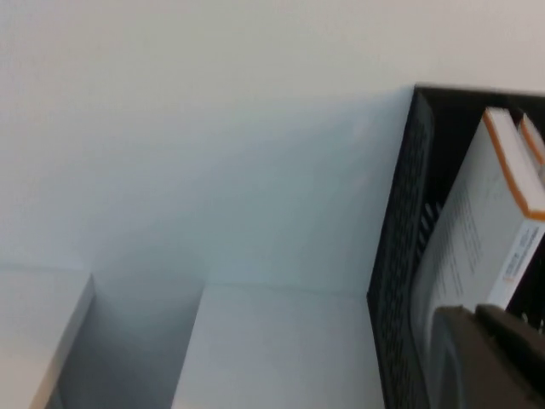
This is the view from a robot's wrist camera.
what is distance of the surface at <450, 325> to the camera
99 millimeters
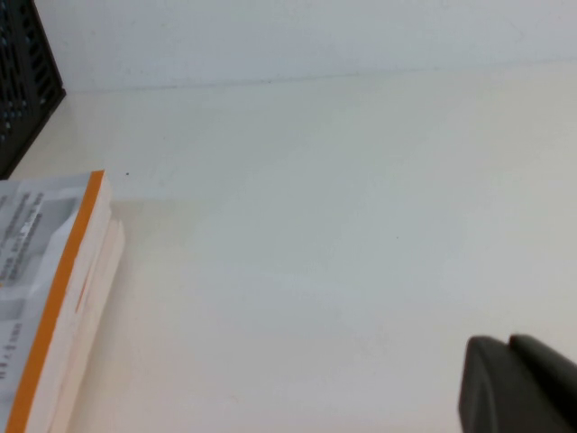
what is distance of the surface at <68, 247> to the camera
295 millimeters
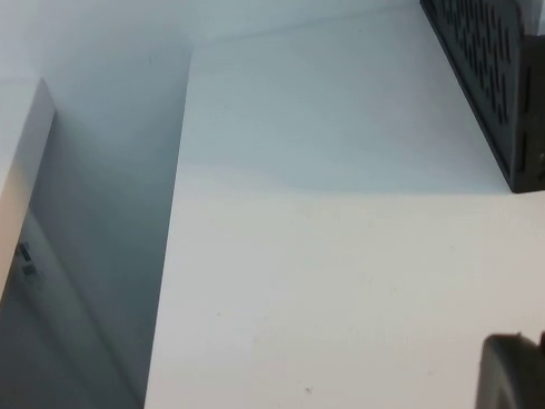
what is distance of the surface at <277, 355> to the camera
329 millimeters
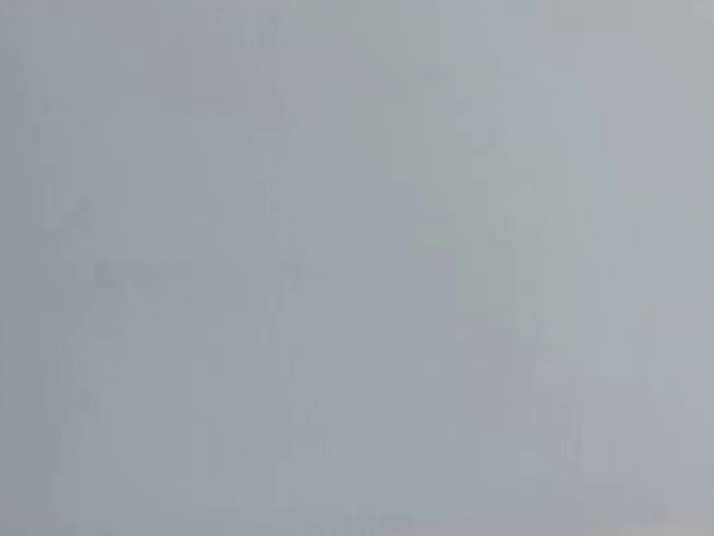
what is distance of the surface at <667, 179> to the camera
587 millimeters
